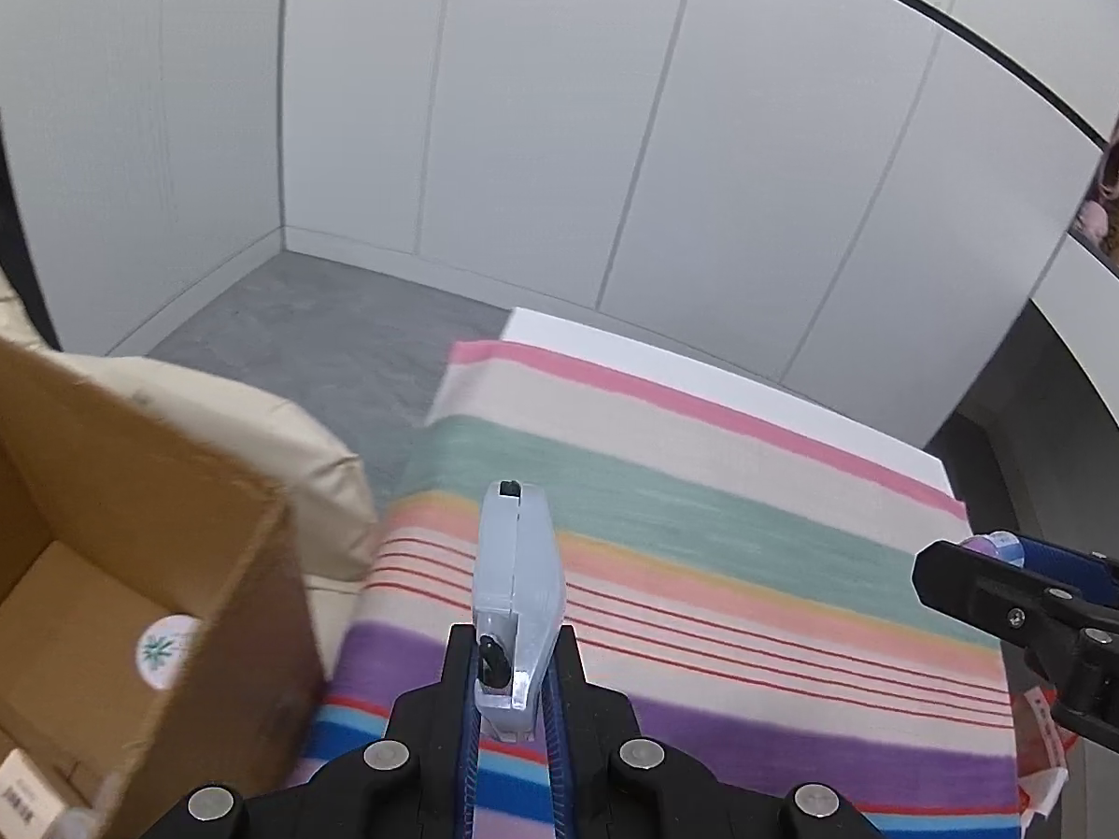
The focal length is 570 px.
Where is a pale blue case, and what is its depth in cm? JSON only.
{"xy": [516, 597], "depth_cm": 10.3}
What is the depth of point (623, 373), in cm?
52.5
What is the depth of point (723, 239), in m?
1.037
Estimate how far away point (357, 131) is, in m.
1.117
